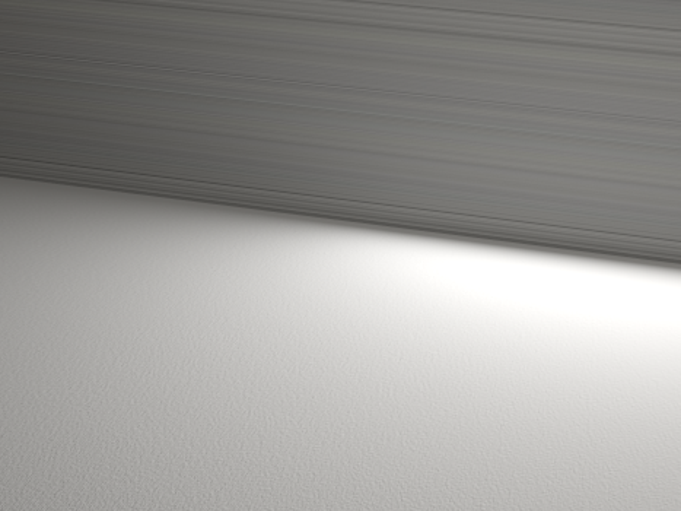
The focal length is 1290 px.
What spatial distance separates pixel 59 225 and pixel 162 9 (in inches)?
43.5

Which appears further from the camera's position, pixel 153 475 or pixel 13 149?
pixel 13 149

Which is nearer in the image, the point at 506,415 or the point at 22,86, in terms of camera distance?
the point at 506,415

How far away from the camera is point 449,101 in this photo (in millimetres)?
5468

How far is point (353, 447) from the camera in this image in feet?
11.1

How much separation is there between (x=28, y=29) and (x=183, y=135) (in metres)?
0.87

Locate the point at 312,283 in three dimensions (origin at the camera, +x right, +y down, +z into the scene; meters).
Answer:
(-0.10, 0.10, 4.73)

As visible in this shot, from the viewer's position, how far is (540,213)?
18.1 ft

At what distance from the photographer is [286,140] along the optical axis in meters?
5.66

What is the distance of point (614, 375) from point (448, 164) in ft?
5.61

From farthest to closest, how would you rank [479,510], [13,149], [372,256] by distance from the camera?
[13,149] > [372,256] > [479,510]

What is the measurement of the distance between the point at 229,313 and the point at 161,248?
0.79 meters

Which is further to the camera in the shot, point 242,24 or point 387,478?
point 242,24

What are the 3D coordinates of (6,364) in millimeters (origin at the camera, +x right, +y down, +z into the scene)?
(-963, 312, 3720)

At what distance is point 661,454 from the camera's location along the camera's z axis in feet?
11.5

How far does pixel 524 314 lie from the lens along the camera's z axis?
4.58 m

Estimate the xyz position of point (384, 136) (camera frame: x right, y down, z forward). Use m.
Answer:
(0.19, -0.52, 5.56)

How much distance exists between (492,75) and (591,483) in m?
2.50

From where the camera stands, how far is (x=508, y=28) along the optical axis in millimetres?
5341

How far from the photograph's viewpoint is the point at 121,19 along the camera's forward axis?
568 centimetres

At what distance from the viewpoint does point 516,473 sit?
3.30 meters

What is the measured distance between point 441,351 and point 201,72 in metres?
2.10

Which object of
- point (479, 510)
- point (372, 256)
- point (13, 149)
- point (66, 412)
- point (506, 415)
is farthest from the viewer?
point (13, 149)
